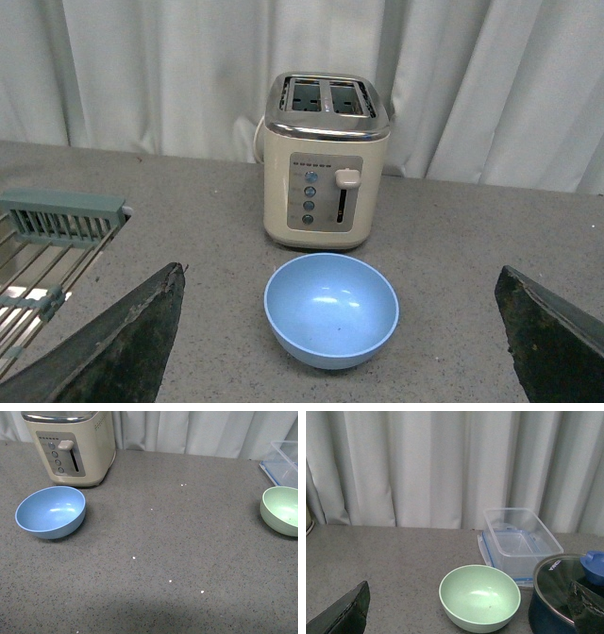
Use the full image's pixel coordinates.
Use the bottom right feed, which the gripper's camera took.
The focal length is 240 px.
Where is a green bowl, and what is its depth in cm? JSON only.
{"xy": [479, 598], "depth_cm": 44.2}
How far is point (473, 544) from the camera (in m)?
0.617
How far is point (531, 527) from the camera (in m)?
0.633
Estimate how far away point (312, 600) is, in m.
0.455
